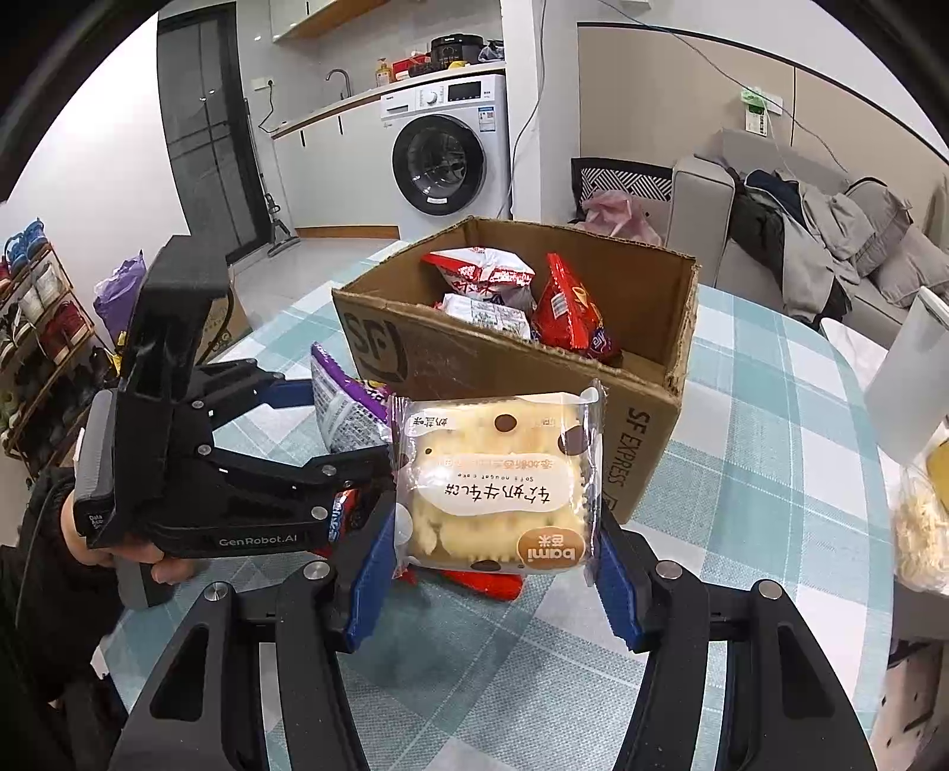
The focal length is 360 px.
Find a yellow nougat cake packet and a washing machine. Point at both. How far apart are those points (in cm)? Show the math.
Yellow nougat cake packet: at (499, 486), depth ≈ 10.7 cm
Washing machine: at (451, 153), depth ≈ 130.9 cm
Gap in the image plane ≈ 117.0 cm
Depth gap = 130.9 − 10.7 = 120.2 cm
Distance = √(gap in the image plane² + depth gap²) = √(117.0² + 120.2²) = 167.7 cm
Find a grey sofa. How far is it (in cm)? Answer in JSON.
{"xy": [700, 210], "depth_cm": 81.2}
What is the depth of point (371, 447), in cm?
17.5
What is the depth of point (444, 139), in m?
1.248
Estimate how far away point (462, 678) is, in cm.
14.2
